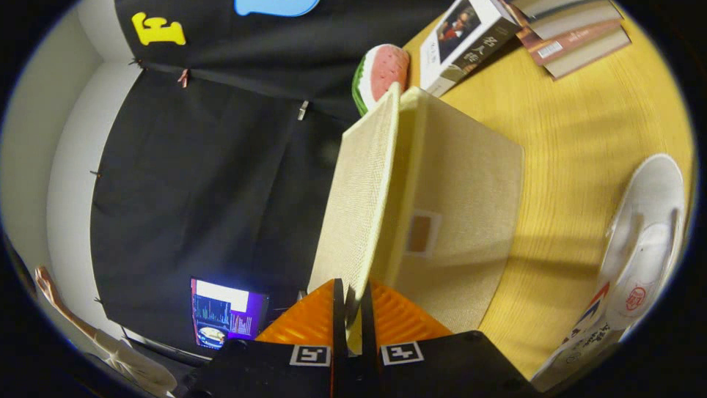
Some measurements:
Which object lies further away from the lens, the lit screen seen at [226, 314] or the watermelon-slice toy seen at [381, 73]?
lit screen
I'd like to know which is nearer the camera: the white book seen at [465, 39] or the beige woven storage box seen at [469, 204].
beige woven storage box
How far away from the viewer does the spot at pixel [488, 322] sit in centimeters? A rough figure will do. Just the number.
22
